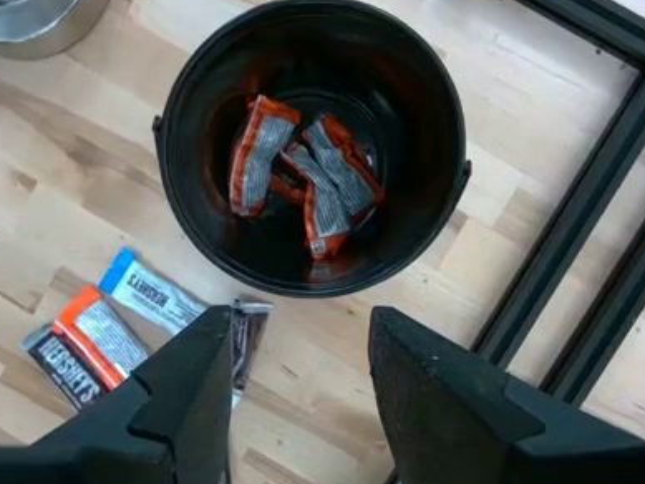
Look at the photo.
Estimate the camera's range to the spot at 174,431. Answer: It's about 0.060 m away.
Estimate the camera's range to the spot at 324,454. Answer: It's about 0.386 m away.
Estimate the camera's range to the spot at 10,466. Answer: It's about 0.033 m away.
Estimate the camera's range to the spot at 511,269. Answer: It's about 0.385 m away.
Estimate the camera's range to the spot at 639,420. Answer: It's about 0.395 m away.
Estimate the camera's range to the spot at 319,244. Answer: It's about 0.347 m away.
